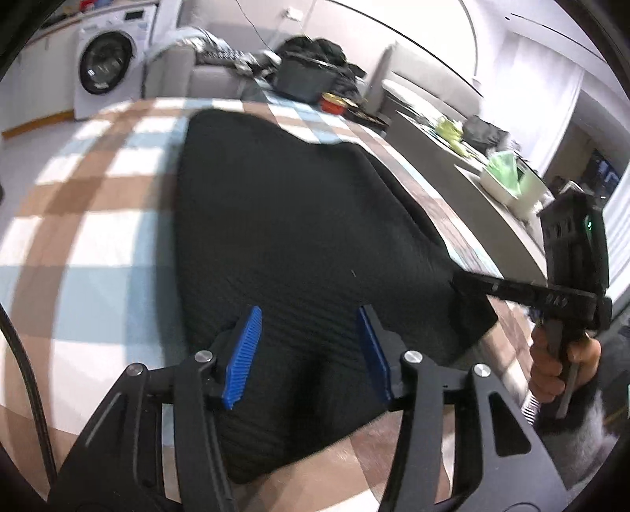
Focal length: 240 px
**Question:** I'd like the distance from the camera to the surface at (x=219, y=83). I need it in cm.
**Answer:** Approximately 123.8cm.

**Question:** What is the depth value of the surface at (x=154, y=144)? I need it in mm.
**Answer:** Depth: 285mm.

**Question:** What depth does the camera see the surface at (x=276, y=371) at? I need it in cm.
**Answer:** 13.1cm, roughly.

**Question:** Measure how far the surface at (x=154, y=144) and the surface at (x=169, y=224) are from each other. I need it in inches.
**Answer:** Straight line: 7.2in.

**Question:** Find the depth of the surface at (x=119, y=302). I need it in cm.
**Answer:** I'd estimate 14.1cm.

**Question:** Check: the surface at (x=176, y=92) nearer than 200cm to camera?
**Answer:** Yep.

